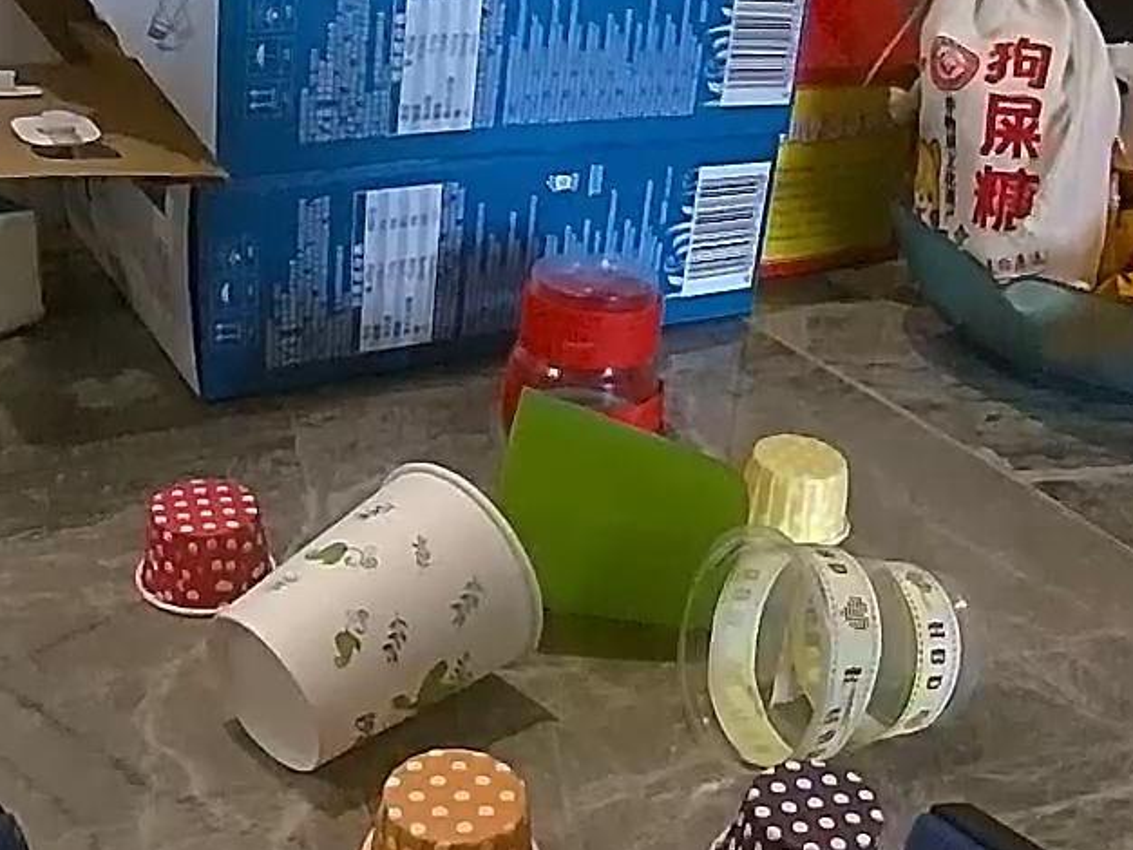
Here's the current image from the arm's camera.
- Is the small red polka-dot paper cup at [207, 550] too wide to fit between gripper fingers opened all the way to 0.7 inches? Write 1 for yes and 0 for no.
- 1
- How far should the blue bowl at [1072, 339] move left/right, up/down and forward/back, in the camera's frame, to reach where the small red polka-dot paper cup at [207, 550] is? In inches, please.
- 14.3 inches to the left, 3.6 inches down, 5.8 inches back.
